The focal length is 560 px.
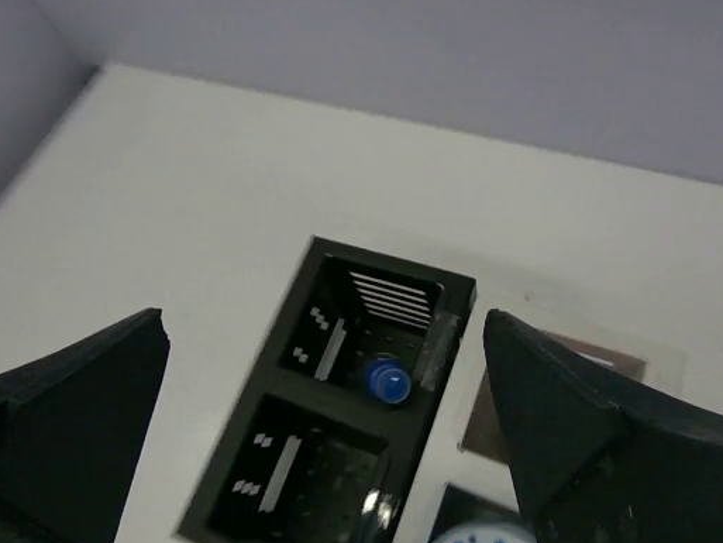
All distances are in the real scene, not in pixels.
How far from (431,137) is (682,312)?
264 mm

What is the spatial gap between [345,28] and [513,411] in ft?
1.421

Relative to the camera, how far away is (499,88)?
1.538ft

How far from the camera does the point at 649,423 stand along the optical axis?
76 millimetres

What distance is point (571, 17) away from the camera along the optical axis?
1.256ft

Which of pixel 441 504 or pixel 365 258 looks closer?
pixel 441 504

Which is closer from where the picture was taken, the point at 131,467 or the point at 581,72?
the point at 131,467

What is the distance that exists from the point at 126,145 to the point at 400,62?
33.0cm

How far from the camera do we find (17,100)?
2.166 ft

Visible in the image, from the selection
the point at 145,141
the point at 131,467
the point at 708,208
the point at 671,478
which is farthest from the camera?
the point at 145,141

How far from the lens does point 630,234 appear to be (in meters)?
0.454

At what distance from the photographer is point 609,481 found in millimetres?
82

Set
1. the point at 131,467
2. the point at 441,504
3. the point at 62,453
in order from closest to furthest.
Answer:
the point at 62,453, the point at 131,467, the point at 441,504

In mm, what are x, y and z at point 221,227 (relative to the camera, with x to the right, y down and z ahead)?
(-136, -43, 534)

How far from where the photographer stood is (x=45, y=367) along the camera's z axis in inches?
3.88

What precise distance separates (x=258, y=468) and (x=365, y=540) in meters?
0.096

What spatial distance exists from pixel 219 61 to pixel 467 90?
0.939 feet

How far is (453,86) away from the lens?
49.0 centimetres

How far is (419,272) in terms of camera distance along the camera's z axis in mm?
328

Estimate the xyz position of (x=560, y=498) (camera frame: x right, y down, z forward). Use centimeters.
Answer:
(3.5, 4.0, 10.0)

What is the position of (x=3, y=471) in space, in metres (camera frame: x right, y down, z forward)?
(-0.052, 0.029, 0.079)

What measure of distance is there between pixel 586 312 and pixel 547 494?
0.354 metres
